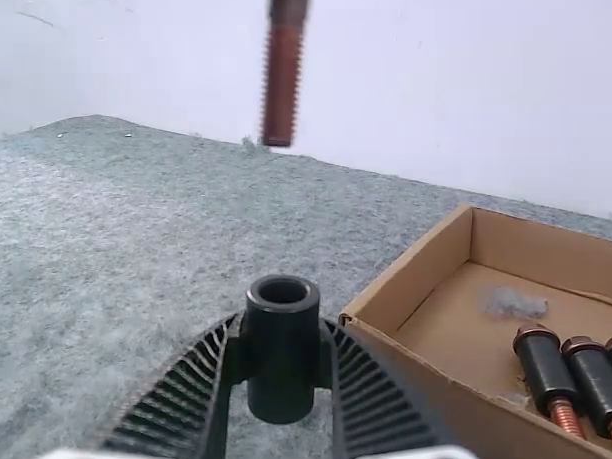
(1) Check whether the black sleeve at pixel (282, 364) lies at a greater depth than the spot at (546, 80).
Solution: no
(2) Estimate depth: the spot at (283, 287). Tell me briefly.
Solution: Estimated at 4.7 inches.
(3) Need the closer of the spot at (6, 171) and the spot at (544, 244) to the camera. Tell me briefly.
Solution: The spot at (544, 244), it seems.
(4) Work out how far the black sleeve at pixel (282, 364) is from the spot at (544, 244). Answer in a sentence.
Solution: It's about 8.7 inches.
